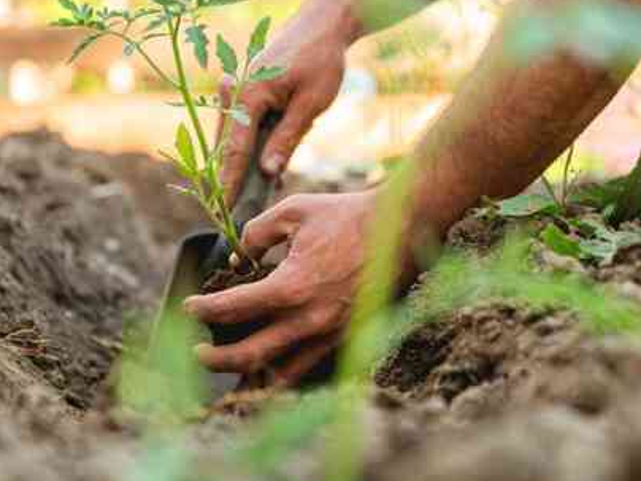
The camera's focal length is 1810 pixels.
the garden trowel distance to camera: 1.24 metres
